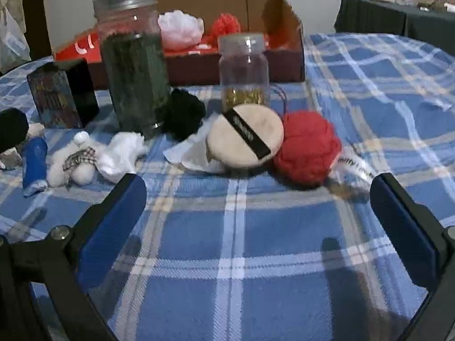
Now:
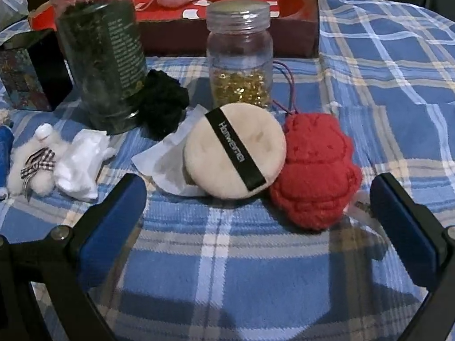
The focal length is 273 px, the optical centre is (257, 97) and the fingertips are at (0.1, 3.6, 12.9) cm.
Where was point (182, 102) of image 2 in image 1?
[201, 111]
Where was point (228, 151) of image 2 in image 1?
[241, 134]
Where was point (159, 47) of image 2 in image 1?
[174, 78]
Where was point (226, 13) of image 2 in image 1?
[233, 40]
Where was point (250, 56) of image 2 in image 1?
[252, 75]
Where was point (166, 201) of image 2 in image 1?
[193, 178]
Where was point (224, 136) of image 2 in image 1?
[238, 125]
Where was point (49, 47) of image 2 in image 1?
[80, 74]
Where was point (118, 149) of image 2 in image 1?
[149, 149]
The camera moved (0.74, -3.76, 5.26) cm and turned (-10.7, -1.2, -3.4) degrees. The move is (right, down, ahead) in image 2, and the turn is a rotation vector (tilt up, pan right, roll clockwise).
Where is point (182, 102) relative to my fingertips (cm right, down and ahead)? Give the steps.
In image 1: (201, 111)
Lens distortion: small
With the camera's turn undone = (201, 111) rotated by (10.7, 1.2, 3.4) degrees = (207, 57)
Parallax in y = 57 - 102 = -45 px
Pixels from centre = 57 - 97 = -40 px
Depth = (focal length * move down - pixels from centre * move ahead) / parallax = (273 * (-3.76) - (-40) * 5.26) / (-45) = (-1026.48 - (-210.4)) / (-45) = -816.08 / (-45) = 18.1 cm
Right of the camera = (x - centre x) * depth / focal length = (182 - 257) * 18.1 / 273 = -5.0 cm
Down from the camera = (y - centre y) * depth / focal length = (102 - 97) * 18.1 / 273 = 0.3 cm
Offset = (right, down, depth) - fingertips = (-5.0, 0.3, 18.1) - (0.1, 3.6, 12.9) = (-5.1, -3.3, 5.2) cm
Would closing now pinch that exact spot? no
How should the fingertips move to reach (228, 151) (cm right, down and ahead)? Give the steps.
In image 1: (241, 134)
Lens distortion: small
With the camera's turn undone = (241, 134) rotated by (10.7, 1.2, 3.4) degrees = (246, 82)
Parallax in y = 82 - 151 = -69 px
Pixels from centre = 82 - 97 = -15 px
Depth = (focal length * move down - pixels from centre * move ahead) / parallax = (273 * (-3.76) - (-15) * 5.26) / (-69) = (-1026.48 - (-78.9)) / (-69) = -947.58 / (-69) = 13.7 cm
Right of the camera = (x - centre x) * depth / focal length = (228 - 257) * 13.7 / 273 = -1.5 cm
Down from the camera = (y - centre y) * depth / focal length = (151 - 97) * 13.7 / 273 = 2.7 cm
Offset = (right, down, depth) - fingertips = (-1.5, 2.7, 13.7) - (0.1, 3.6, 12.9) = (-1.6, -0.9, 0.8) cm
Would closing now pinch that exact spot? maybe
